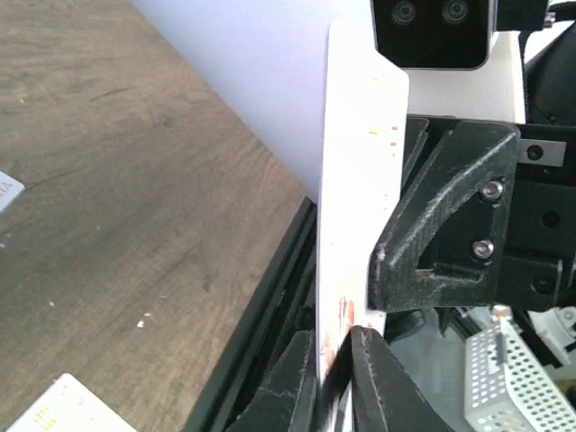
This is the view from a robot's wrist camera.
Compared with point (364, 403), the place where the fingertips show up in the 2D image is higher.
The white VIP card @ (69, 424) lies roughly 23.6 centimeters from the fingertips.
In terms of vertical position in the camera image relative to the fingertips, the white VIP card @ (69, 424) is further down.
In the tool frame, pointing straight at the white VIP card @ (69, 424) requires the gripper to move down.
